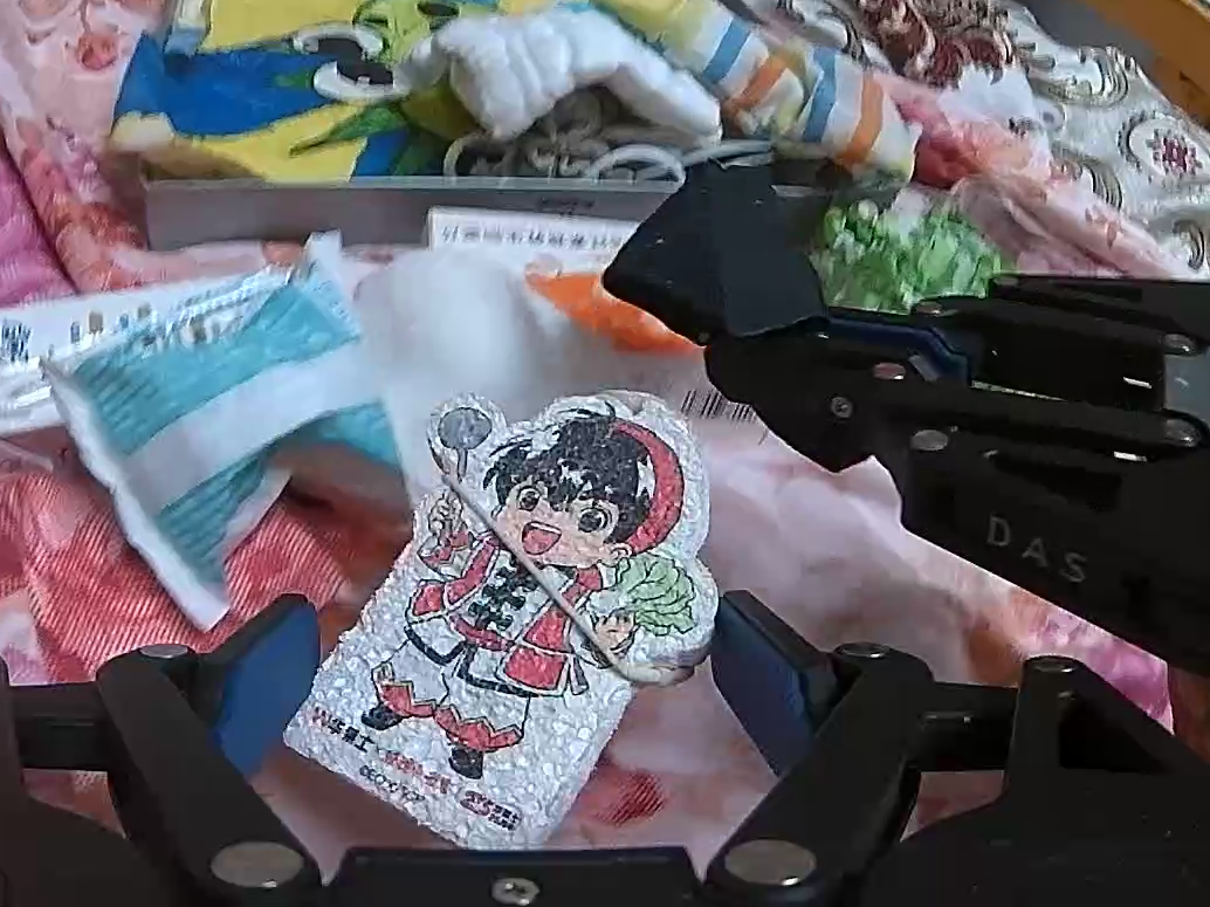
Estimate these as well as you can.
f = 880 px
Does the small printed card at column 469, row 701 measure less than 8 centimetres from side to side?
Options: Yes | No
Yes
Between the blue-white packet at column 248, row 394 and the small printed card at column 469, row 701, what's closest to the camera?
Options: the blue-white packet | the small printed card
the small printed card
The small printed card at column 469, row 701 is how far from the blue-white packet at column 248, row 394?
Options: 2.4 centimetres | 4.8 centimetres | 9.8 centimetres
9.8 centimetres
